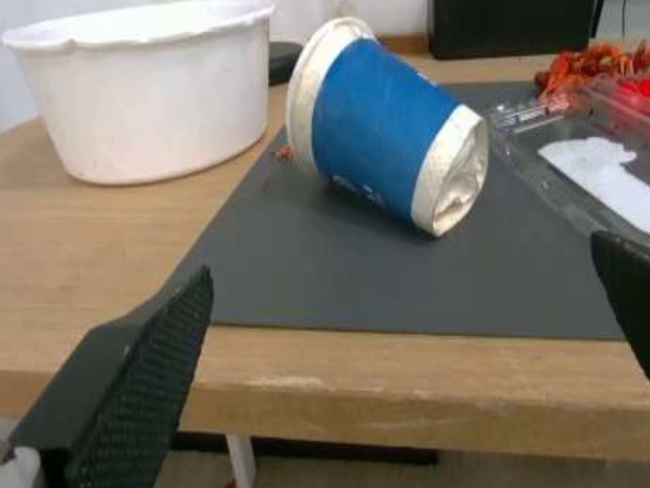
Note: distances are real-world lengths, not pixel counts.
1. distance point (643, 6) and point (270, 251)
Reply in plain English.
Point (643, 6) and point (270, 251) are 279.4 cm apart.
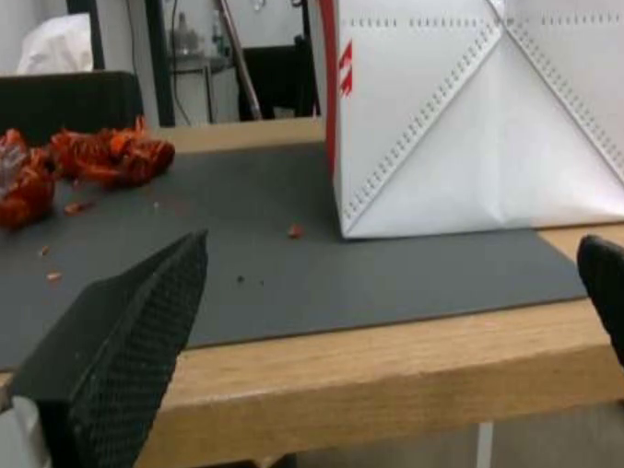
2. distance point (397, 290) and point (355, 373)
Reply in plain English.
Point (397, 290) and point (355, 373) are 5.8 cm apart.
